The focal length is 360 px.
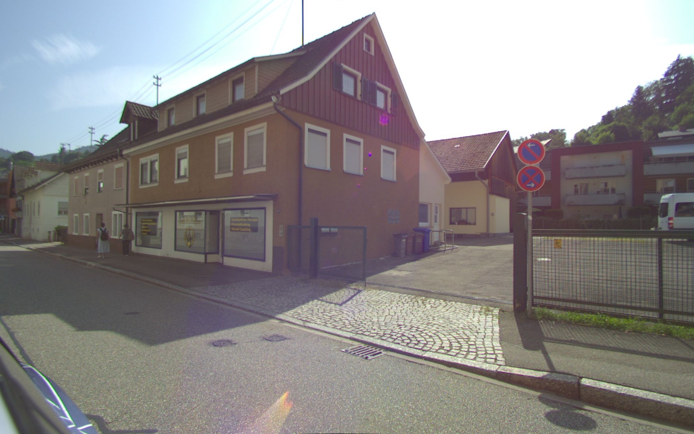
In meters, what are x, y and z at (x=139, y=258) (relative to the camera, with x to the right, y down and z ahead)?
(-9.78, 2.02, 17.46)

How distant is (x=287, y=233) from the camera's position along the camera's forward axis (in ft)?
36.2

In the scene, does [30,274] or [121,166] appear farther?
[121,166]

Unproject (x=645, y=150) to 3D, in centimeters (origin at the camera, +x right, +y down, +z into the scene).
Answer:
(3317, -693, 3941)

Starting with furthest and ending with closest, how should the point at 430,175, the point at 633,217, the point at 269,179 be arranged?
the point at 633,217, the point at 430,175, the point at 269,179

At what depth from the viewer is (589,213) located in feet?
136

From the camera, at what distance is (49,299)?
25.0 ft

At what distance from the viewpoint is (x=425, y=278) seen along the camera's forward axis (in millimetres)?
9832

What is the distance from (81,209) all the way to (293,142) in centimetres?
2146

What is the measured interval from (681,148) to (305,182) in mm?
44893

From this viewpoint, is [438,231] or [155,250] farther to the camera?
[438,231]

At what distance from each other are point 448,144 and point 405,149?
16250mm

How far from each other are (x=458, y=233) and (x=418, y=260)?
46.7 ft

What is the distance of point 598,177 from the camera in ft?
129

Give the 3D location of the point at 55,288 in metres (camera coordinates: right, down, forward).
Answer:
(-7.28, 1.79, 9.17)

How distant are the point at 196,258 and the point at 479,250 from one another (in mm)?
12700

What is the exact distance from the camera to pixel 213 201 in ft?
39.4

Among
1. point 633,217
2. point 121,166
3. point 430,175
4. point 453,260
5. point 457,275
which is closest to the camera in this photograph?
point 457,275

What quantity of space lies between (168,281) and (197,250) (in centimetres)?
406

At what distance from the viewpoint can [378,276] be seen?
34.6 ft

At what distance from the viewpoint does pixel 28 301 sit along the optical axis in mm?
7364

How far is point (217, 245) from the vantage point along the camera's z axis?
1430 centimetres

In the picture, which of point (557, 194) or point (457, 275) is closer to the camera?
point (457, 275)
